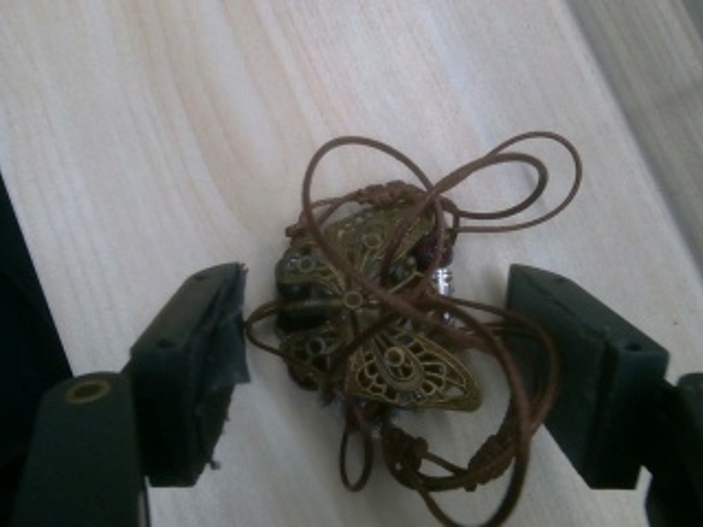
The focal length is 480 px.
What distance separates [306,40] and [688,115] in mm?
91

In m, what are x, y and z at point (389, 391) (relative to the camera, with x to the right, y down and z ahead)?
(0.007, 0.025, 0.095)

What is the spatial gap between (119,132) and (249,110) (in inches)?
1.29

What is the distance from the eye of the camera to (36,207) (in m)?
0.114

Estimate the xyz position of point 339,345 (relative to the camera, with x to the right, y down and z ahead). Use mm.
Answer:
(-3, 17, 97)

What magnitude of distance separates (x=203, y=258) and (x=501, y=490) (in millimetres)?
88

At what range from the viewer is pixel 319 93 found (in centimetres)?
11.4

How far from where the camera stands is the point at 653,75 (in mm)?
113

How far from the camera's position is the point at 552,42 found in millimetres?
114

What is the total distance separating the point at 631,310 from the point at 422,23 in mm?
83

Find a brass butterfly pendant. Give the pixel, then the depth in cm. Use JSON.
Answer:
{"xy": [374, 330], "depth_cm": 9.5}

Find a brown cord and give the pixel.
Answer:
[480, 185]

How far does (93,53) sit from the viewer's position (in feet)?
0.380

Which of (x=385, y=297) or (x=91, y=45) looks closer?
(x=385, y=297)

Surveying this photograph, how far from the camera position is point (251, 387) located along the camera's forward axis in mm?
112

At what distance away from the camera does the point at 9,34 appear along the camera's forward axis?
11.6 centimetres

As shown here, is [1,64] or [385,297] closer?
[385,297]

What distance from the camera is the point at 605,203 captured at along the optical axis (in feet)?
0.369

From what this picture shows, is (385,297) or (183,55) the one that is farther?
(183,55)
